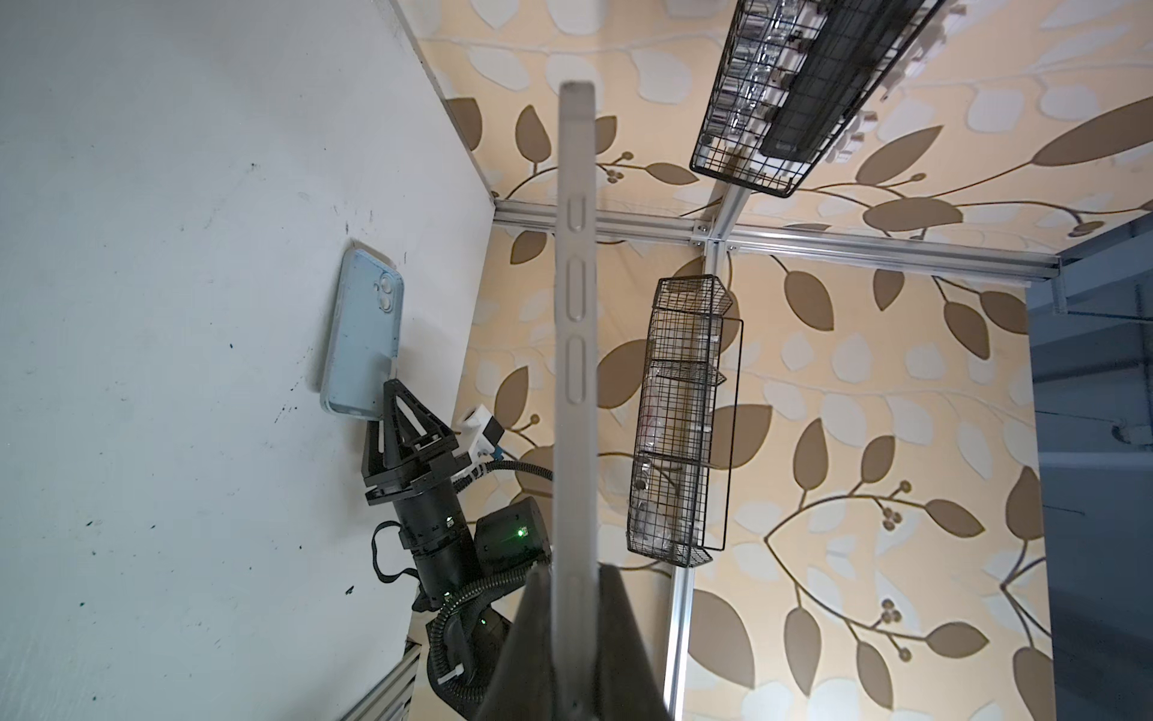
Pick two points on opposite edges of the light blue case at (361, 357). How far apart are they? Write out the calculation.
True size ≈ 15.4 cm
Edge pixels: (352, 415), (378, 259)
Size in the image = √((378 - 352)² + (415 - 259)²) = 158 px
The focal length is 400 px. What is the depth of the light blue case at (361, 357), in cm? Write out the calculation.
Depth = focal length · true size / size in the image = 400 · 15.4 / 158 = 39.0 cm
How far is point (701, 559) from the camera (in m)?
0.552
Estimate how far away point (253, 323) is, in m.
0.296
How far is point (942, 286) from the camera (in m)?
0.700
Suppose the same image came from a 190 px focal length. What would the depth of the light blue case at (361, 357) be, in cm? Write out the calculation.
Depth = focal length · true size / size in the image = 190 · 15.4 / 158 = 18.5 cm
